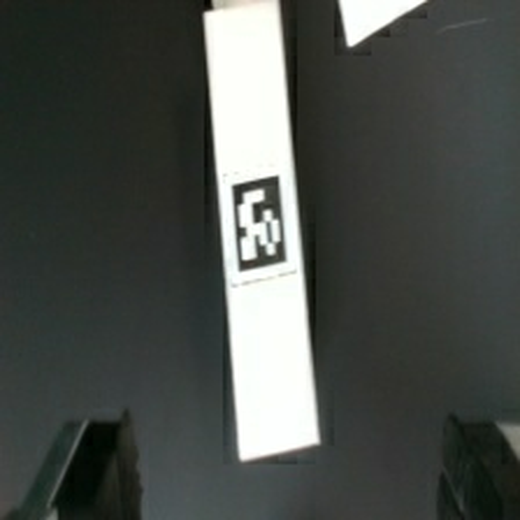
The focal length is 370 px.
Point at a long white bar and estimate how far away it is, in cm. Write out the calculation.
Pixel: (270, 337)
Endpoints: (224, 232), (298, 226)
Span in pixels = sqrt((298 - 224)^2 + (232 - 226)^2) = 74 px
Actual span ≈ 3.0 cm
Distance = focal length * actual span / span in pixels = 370 * 3.0 / 74 = 15.0 cm
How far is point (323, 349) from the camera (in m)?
0.17
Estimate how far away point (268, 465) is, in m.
0.17
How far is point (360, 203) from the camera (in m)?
0.18
